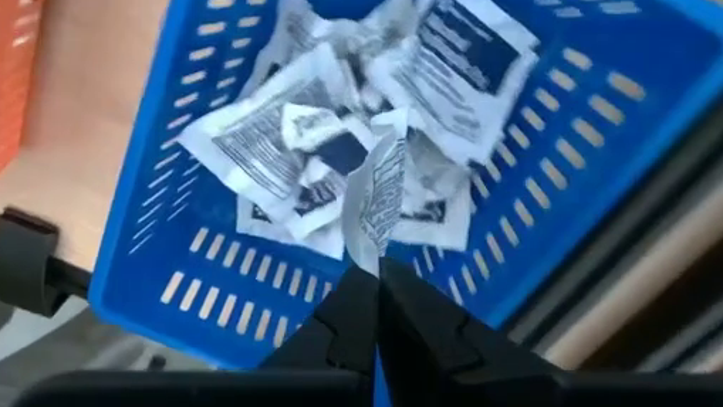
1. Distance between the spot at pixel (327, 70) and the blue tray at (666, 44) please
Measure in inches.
3.1
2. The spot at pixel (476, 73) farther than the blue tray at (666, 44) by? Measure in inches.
1.6
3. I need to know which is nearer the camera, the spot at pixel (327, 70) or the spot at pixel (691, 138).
spot at pixel (327, 70)
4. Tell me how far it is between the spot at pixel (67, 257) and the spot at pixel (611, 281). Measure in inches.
9.0
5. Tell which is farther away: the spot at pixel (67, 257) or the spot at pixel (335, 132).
spot at pixel (67, 257)
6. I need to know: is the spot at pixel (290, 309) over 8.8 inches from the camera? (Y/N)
N
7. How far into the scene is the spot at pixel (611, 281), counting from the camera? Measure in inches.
6.8
